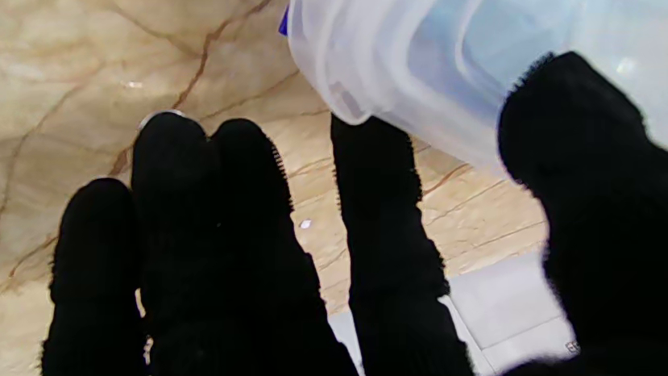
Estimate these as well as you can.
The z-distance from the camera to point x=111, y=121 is 14.8 cm.
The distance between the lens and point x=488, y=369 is 40.7 cm.
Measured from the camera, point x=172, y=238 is 8.4 cm away.
